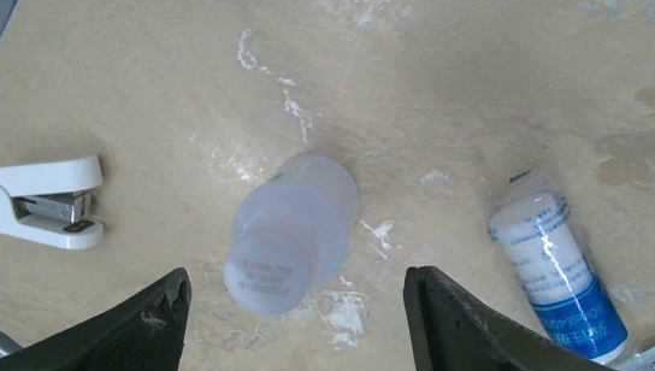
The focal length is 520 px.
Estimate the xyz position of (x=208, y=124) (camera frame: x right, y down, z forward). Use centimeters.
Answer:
(-6.0, -3.0, 26.1)

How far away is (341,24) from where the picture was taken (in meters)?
0.239

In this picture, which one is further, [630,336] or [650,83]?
[630,336]

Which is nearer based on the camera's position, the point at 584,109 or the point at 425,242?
the point at 584,109

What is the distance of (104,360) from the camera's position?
0.286ft

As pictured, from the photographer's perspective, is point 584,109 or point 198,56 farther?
point 198,56

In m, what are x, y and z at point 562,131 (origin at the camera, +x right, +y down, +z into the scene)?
(0.108, -0.025, 0.235)

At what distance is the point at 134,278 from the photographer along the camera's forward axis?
0.956ft

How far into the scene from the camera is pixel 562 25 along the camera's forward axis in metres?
0.224

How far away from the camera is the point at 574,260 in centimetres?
21.9

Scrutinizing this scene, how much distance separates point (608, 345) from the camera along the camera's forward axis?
0.739 feet

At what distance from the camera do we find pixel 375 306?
0.893ft

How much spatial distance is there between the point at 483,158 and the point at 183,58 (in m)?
0.153

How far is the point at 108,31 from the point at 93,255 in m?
0.123

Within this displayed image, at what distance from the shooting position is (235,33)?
0.248 m

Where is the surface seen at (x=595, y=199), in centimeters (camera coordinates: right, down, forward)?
(12.6, 0.7, 24.0)

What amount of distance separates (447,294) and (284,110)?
156 millimetres

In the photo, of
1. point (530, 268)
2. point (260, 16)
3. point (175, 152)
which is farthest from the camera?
point (175, 152)

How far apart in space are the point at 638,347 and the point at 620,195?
7.8cm

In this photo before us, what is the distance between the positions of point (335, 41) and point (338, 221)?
91 millimetres

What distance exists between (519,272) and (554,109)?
0.249 ft

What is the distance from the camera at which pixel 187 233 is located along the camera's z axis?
0.914 ft

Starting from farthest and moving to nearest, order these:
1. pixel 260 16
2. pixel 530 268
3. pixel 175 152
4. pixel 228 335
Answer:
pixel 228 335 → pixel 175 152 → pixel 260 16 → pixel 530 268
